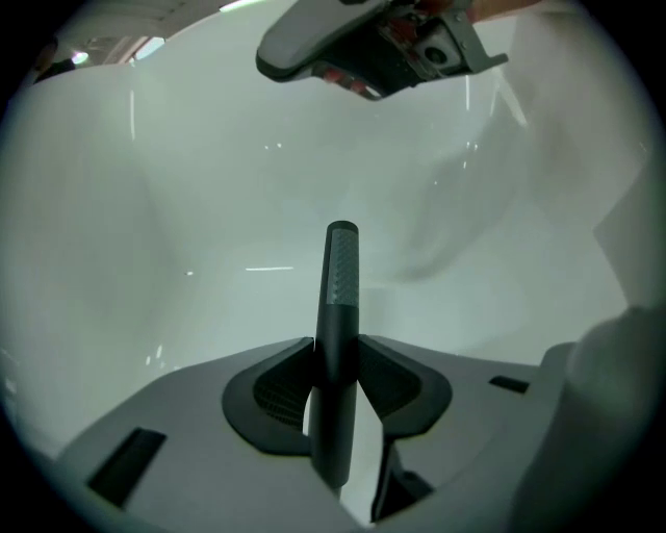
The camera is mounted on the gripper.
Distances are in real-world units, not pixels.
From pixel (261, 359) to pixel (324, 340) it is 1.7 inches.
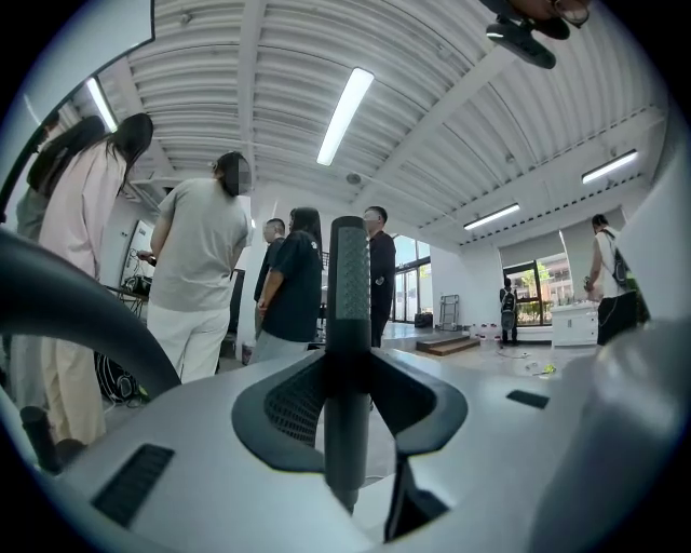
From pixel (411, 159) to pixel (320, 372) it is 99.5 inches.
